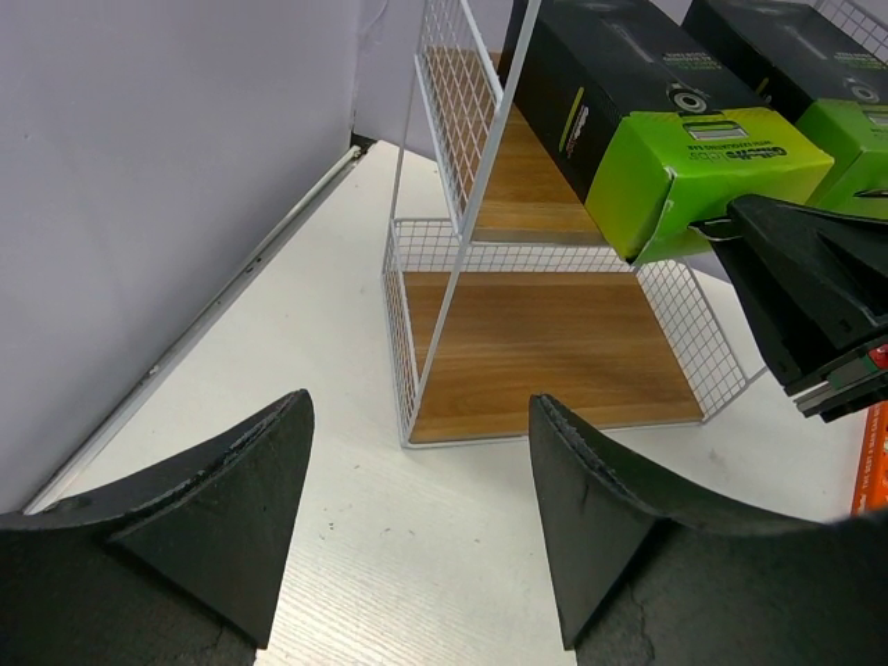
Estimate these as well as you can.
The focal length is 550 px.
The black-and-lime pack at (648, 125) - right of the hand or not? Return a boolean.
true
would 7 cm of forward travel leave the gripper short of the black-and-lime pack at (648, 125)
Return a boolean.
true
